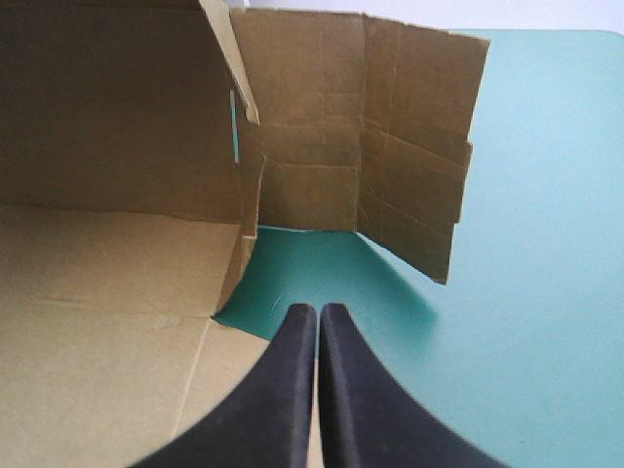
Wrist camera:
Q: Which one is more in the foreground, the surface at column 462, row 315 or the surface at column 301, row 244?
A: surface at column 462, row 315
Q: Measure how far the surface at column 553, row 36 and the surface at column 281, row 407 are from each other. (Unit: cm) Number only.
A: 72.5
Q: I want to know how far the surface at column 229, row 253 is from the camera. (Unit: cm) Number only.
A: 40.9
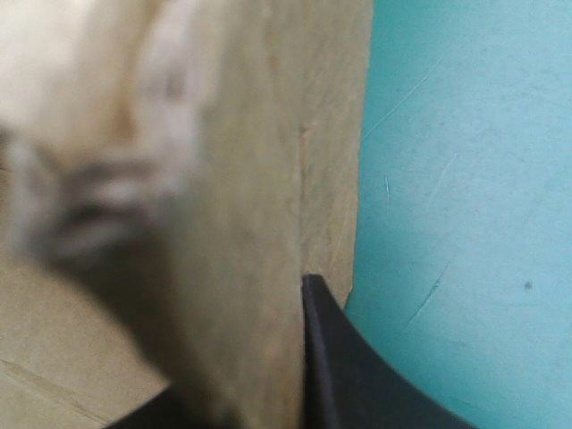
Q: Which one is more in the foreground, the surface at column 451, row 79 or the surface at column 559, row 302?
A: surface at column 559, row 302
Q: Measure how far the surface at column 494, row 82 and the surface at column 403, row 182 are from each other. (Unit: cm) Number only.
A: 6.6
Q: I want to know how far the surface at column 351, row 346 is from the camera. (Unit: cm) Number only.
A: 8.4
